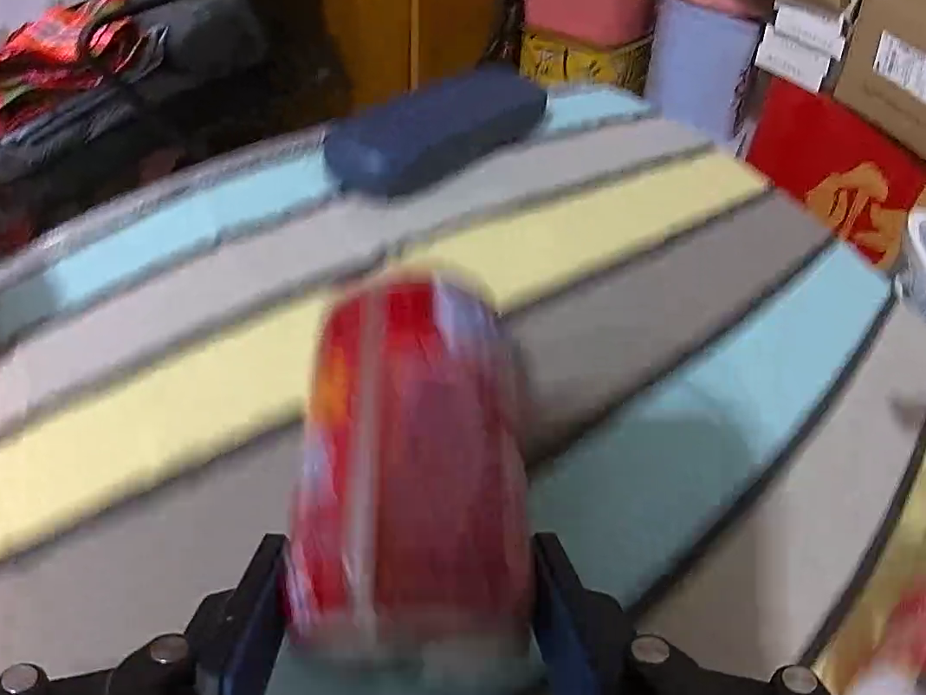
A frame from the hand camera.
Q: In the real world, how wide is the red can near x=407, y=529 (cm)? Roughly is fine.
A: 5 cm
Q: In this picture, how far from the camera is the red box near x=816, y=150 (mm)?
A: 626 mm
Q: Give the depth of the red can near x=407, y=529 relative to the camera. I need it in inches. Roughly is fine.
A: 4 in
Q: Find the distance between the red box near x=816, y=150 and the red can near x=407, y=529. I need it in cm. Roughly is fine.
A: 99 cm
